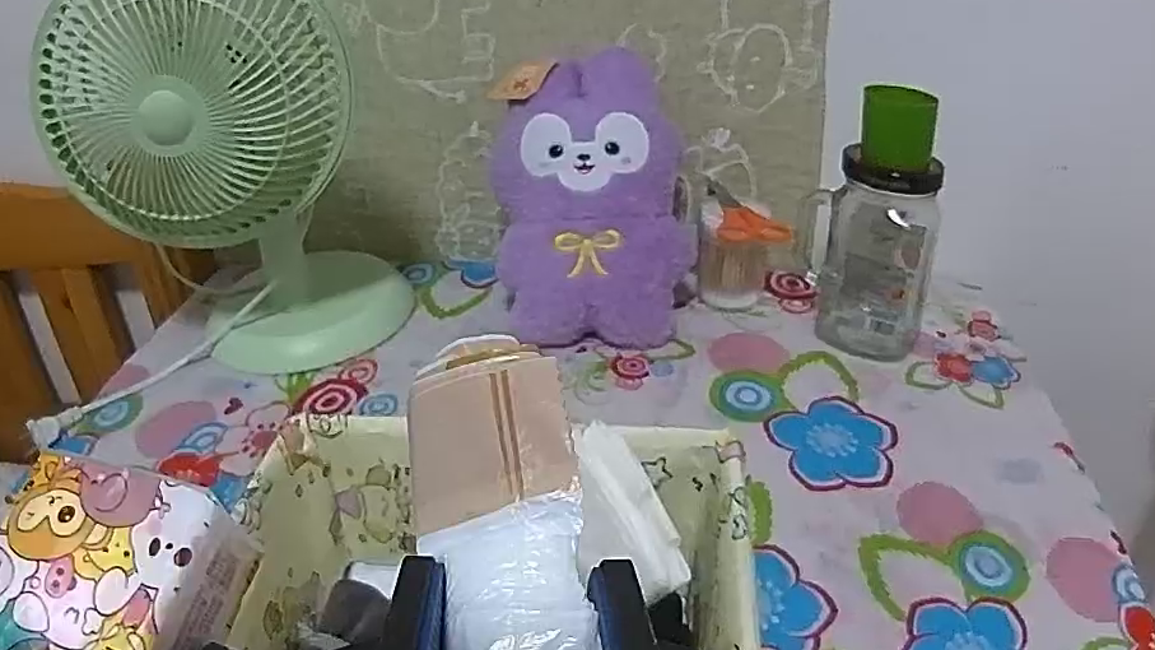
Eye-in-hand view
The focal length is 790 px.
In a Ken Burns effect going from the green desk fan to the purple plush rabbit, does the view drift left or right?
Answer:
right
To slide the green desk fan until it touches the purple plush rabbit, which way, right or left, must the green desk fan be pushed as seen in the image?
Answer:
right
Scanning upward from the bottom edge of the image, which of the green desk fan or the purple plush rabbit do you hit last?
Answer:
the green desk fan
